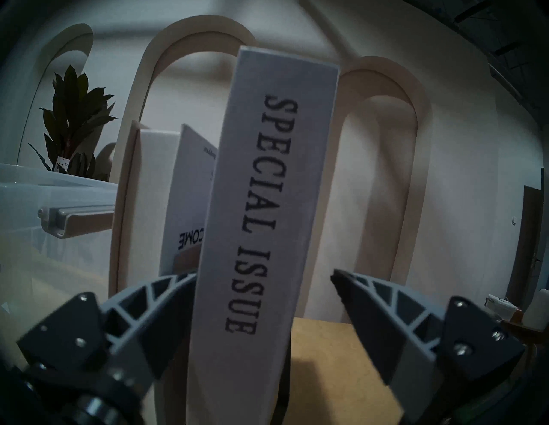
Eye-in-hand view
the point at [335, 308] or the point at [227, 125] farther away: the point at [335, 308]
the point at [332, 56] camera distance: 1.27 meters
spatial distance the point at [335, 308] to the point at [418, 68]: 1.95 meters
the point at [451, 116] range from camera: 1.36 meters
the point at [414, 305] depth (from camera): 0.07 meters
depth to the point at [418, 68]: 1.33 meters
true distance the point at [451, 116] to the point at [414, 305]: 2.03 meters
